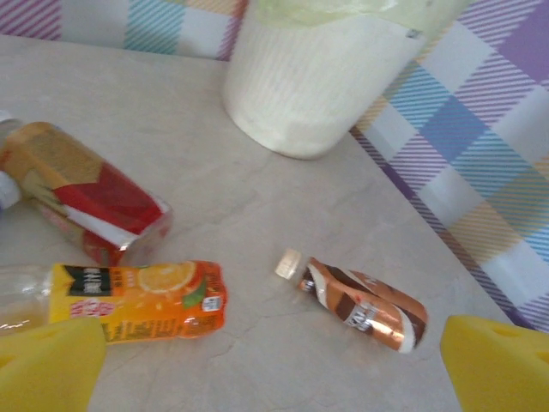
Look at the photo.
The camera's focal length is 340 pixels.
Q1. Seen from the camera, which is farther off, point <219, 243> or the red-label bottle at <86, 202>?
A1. Point <219, 243>

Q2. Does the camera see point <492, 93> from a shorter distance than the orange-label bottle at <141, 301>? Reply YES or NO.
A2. NO

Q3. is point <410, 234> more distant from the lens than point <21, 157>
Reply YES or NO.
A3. YES

